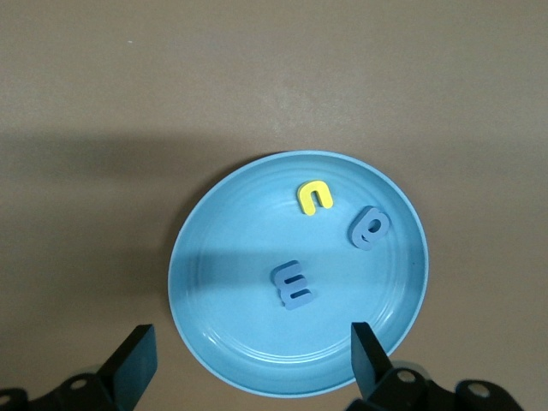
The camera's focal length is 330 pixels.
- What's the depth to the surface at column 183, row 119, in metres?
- Its depth is about 0.235 m.
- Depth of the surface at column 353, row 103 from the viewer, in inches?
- 9.8 in.
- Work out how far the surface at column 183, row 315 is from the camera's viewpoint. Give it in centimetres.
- It's roughly 24.2 cm from the lens.
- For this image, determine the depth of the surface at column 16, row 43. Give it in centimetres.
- It's roughly 21.1 cm from the lens.
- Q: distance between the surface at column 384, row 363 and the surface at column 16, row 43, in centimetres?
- Approximately 27.6 cm.
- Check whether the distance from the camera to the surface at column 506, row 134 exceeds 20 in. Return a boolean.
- false
